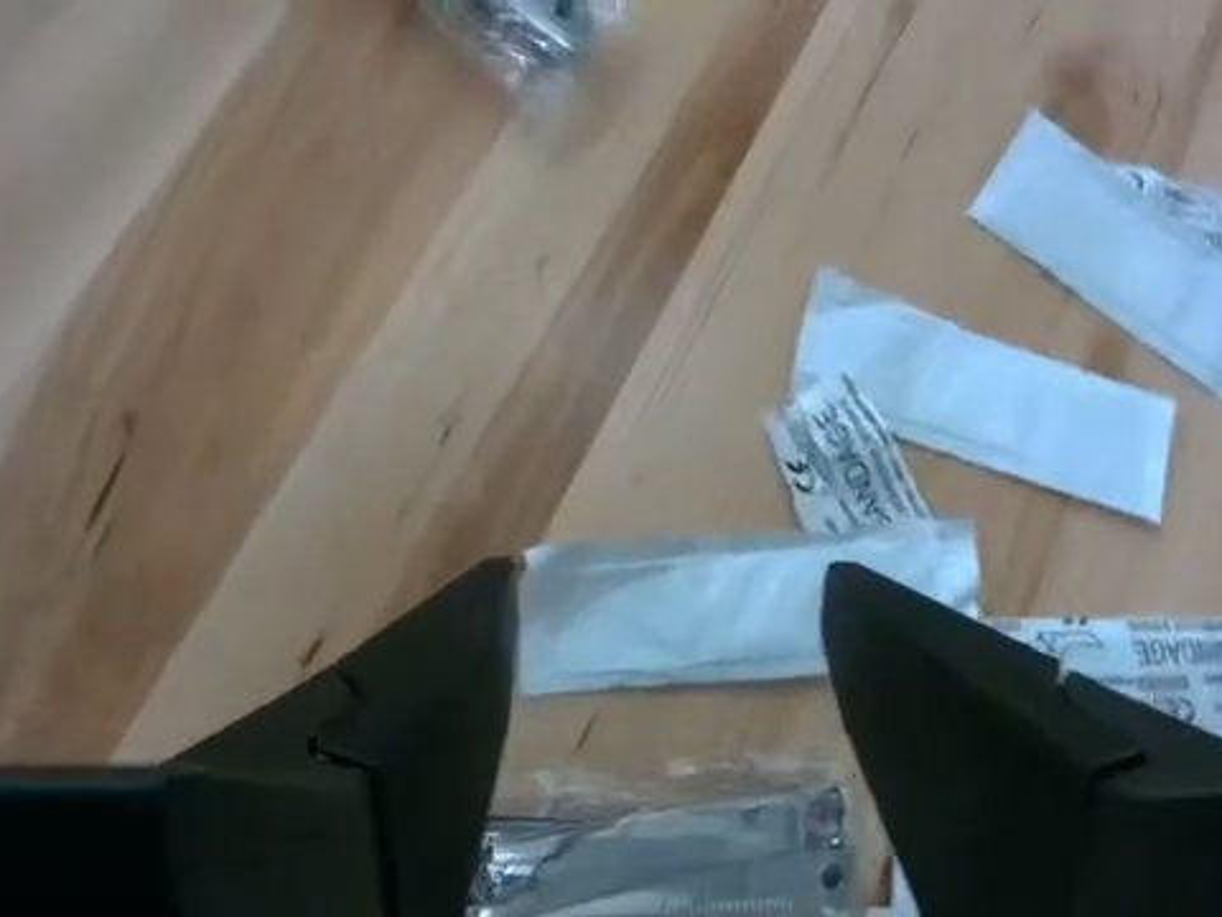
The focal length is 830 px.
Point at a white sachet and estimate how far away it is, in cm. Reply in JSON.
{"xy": [683, 610], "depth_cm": 15.1}
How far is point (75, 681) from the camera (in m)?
0.128
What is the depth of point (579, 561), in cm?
14.9
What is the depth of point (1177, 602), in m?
0.180
